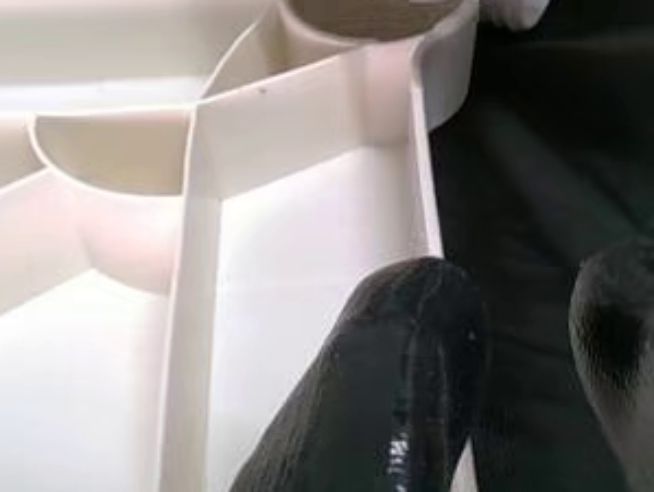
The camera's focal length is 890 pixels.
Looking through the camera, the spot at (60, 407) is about 0.188 m away.
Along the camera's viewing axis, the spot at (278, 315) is 0.198 m out.
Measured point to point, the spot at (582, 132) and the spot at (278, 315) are 0.106 m apart.
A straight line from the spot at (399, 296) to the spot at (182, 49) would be 0.178 m long.
